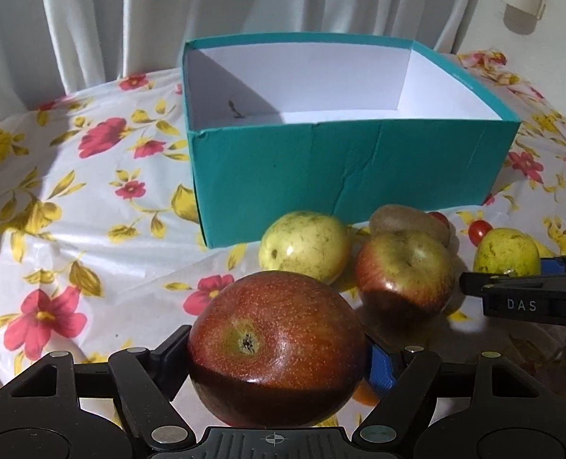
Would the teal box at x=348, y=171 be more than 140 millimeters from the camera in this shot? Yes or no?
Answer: Yes
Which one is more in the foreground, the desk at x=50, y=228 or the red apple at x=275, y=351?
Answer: The red apple
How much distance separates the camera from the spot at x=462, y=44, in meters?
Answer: 0.710 meters
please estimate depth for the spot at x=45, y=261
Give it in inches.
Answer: 10.2 inches
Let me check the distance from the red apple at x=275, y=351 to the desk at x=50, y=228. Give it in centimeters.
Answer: 29.5 centimeters
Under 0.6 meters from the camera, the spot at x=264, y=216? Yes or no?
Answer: Yes
